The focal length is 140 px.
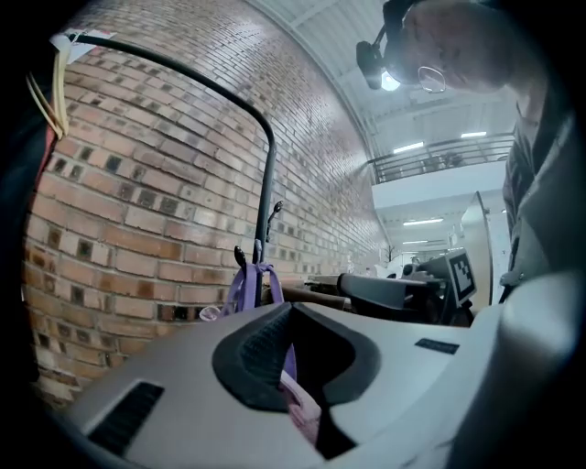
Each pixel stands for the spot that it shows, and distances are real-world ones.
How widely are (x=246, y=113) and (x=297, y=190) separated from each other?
50.0cm

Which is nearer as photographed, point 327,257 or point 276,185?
point 276,185

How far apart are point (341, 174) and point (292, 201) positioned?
103.5cm

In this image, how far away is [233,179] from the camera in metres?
0.493

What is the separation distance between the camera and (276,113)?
0.718 metres

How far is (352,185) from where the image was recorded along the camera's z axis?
5.698 ft

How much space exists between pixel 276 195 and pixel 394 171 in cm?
409.9

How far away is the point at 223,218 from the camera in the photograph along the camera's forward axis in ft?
1.498

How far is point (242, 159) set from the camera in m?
0.527

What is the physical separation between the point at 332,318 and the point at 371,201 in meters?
3.378

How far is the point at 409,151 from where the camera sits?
3036 millimetres

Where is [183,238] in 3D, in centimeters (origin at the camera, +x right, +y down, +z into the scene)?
(-33.3, 1.5, 35.2)

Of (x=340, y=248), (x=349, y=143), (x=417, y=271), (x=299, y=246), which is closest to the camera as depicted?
(x=417, y=271)

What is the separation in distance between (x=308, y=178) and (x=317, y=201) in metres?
0.178

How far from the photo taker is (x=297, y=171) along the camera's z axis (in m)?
0.811

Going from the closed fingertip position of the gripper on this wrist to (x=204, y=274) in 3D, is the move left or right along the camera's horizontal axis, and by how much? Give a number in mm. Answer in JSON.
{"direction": "left", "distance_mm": 295}

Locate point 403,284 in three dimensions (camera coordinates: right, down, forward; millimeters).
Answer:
(117, 55, 122)

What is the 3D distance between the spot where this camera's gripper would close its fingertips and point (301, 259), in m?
0.666

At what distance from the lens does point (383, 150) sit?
4048 millimetres

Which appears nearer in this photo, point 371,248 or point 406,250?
point 371,248

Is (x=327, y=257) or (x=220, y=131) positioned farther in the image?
(x=327, y=257)

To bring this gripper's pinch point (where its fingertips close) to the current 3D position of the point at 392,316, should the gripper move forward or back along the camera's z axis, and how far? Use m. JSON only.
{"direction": "forward", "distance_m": 0.021}

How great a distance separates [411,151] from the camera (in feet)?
9.851

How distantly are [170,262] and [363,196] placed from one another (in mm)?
2551

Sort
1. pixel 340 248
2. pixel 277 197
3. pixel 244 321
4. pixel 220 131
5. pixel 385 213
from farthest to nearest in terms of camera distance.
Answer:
pixel 385 213 > pixel 340 248 > pixel 277 197 > pixel 220 131 > pixel 244 321

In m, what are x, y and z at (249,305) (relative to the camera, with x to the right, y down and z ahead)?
(-0.067, 0.108, 0.188)

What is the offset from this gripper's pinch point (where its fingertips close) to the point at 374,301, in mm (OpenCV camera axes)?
(78, 19, 17)
